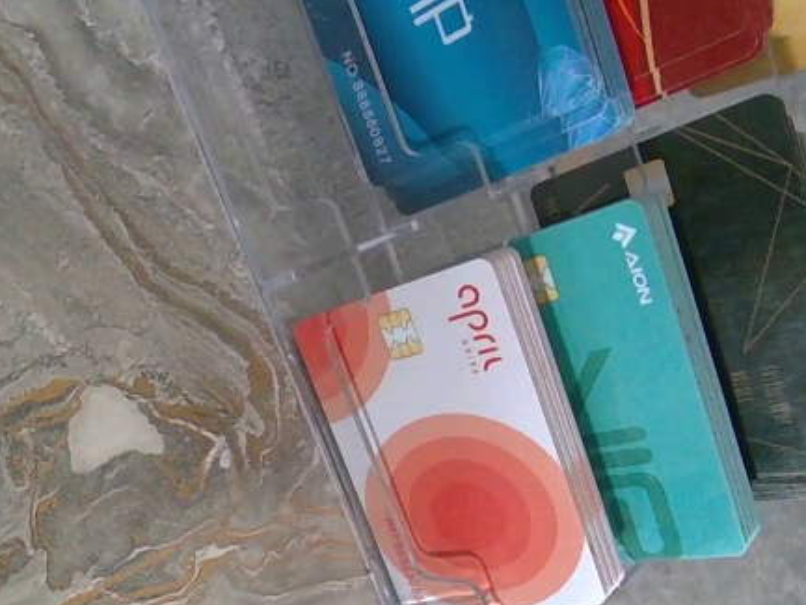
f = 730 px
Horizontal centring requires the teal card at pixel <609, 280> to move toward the left.
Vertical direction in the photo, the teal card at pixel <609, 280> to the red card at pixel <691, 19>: up.
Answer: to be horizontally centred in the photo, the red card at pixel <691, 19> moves left.
